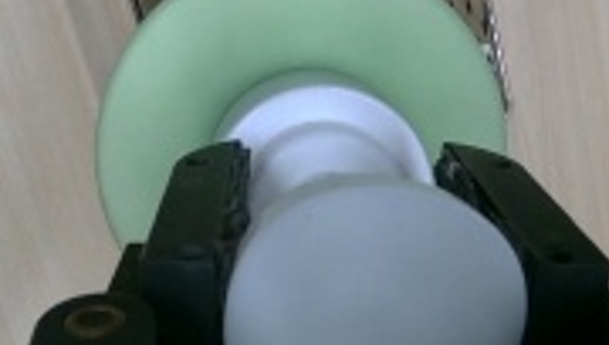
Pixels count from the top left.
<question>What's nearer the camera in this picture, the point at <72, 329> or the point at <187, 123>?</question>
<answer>The point at <72, 329></answer>
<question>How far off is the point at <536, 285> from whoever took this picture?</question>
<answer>8.0 centimetres</answer>
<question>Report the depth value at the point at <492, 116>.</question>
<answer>17.9 centimetres</answer>
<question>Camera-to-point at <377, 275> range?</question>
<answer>7.7 centimetres</answer>
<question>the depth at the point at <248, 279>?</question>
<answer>7.7 centimetres</answer>
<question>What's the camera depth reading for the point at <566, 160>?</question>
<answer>44.6 centimetres</answer>
